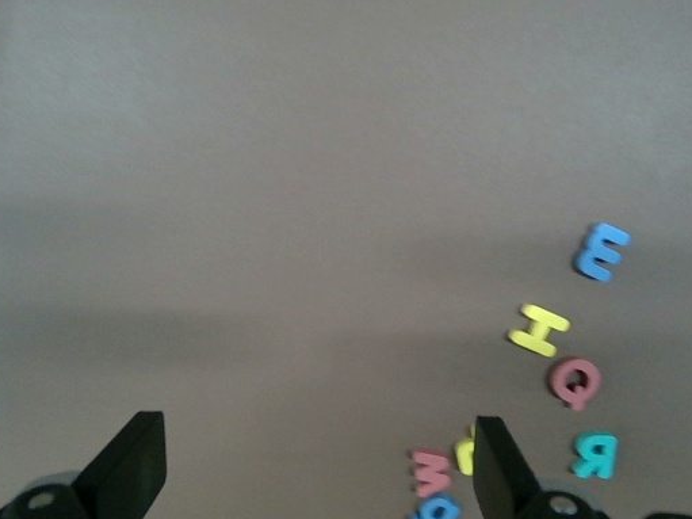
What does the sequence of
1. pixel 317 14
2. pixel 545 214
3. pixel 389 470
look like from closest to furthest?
1. pixel 317 14
2. pixel 545 214
3. pixel 389 470

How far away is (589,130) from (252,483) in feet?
1.12

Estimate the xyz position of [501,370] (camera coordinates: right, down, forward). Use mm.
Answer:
(111, 79, 376)

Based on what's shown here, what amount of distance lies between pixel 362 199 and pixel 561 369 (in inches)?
7.27

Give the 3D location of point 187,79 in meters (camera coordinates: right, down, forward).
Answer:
(-0.101, -0.115, 0.330)

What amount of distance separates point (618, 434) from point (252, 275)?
293mm

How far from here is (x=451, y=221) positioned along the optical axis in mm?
353

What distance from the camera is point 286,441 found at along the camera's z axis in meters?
0.38

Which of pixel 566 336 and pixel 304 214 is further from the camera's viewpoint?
pixel 566 336

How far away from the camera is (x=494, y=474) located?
0.420 ft

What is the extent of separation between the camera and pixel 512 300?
36.6 centimetres

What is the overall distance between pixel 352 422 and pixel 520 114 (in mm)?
242

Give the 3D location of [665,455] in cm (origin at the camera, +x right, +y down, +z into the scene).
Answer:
(24.1, 14.8, 39.3)

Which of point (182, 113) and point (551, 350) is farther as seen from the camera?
point (551, 350)

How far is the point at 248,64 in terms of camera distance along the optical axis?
0.33 meters

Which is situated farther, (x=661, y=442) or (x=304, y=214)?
(x=661, y=442)

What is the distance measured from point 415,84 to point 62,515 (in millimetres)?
301

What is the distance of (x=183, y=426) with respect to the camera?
377mm

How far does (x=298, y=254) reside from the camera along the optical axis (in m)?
0.35

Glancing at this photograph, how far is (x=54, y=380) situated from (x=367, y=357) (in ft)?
0.71

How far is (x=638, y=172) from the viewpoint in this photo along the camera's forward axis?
0.35m

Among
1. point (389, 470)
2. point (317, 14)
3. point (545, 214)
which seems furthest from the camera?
point (389, 470)

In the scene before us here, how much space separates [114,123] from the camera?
0.34 m
